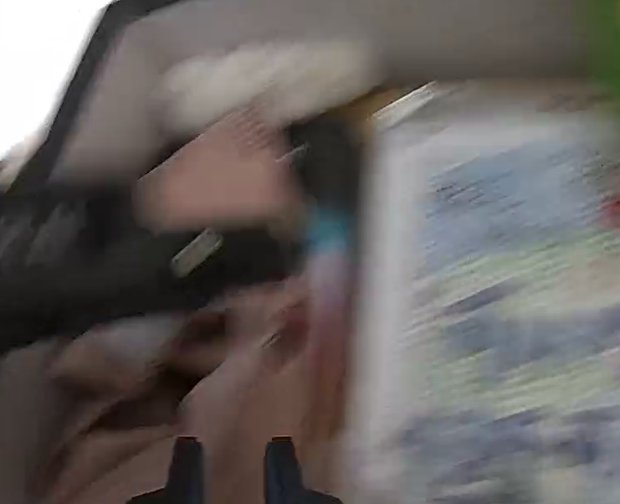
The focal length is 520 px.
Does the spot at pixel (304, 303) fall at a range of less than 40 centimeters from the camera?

Yes

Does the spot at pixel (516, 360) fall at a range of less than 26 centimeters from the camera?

Yes

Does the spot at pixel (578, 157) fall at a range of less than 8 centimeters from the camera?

No

